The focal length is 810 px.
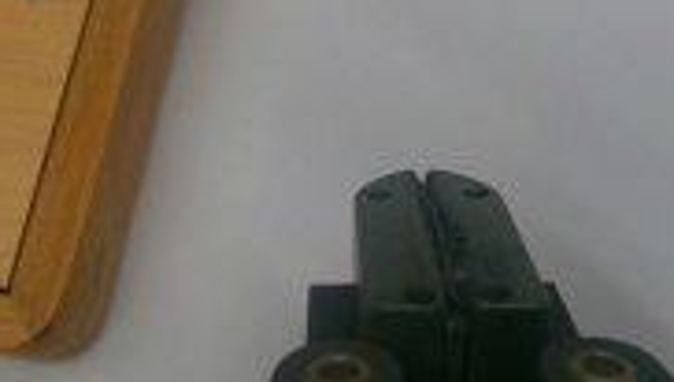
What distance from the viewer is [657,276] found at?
0.479 ft

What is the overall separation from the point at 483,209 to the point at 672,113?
0.079 meters

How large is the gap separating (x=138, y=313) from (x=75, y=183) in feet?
0.092

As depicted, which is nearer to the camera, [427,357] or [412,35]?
[427,357]

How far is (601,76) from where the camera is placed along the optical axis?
0.519ft

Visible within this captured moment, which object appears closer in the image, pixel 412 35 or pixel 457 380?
pixel 457 380

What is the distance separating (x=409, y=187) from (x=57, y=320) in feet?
0.205

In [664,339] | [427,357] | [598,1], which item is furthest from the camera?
[598,1]

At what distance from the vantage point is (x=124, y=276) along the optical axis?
150 millimetres

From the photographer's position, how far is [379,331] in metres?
0.077

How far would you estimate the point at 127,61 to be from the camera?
140mm

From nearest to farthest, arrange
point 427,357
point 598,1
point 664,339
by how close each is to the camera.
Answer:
point 427,357
point 664,339
point 598,1

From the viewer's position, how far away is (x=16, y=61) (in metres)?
0.140

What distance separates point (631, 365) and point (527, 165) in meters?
0.086

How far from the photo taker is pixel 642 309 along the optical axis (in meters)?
0.144

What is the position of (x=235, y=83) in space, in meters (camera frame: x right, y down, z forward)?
(-0.020, -0.021, 0.161)

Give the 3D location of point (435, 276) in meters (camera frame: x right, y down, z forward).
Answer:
(0.010, 0.009, 0.082)

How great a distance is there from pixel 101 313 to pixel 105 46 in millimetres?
47

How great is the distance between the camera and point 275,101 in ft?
0.522

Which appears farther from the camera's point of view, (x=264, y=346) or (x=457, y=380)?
(x=264, y=346)

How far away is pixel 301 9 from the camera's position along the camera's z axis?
0.542ft

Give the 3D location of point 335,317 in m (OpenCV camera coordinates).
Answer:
(0.000, 0.013, 0.087)

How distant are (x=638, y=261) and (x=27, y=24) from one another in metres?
0.118
